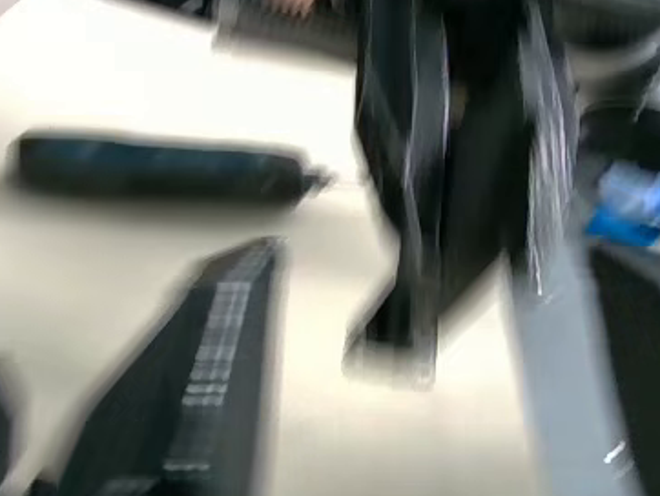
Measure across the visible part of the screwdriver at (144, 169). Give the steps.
Real span ≈ 18.8 cm
Edges: (9, 158), (327, 185)
Apparent span = √((327 - 9)² + (185 - 158)²) = 319 px
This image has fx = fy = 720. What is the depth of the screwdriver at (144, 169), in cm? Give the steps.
Depth = focal length × real span / apparent span = 720 × 18.8 / 319 = 42.4 cm
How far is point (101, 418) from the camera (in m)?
0.06
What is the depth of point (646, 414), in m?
0.08
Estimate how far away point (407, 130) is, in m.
0.11
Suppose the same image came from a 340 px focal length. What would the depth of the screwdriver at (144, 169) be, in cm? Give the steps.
Depth = focal length × real span / apparent span = 340 × 18.8 / 319 = 20.0 cm
